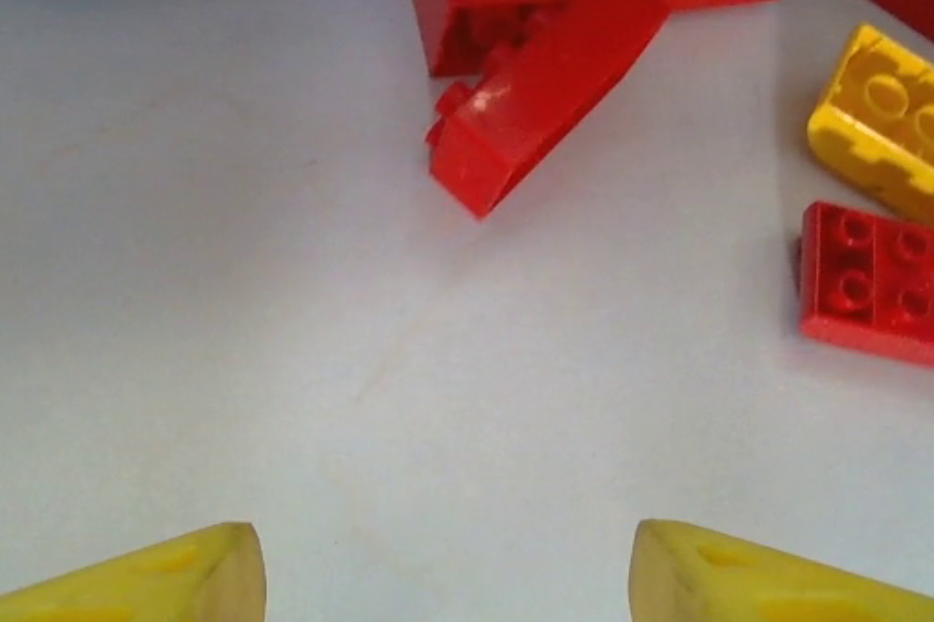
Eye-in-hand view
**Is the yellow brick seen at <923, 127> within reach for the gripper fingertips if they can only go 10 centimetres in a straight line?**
No

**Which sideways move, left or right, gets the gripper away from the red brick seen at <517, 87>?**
left

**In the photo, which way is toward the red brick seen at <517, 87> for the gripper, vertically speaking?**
up

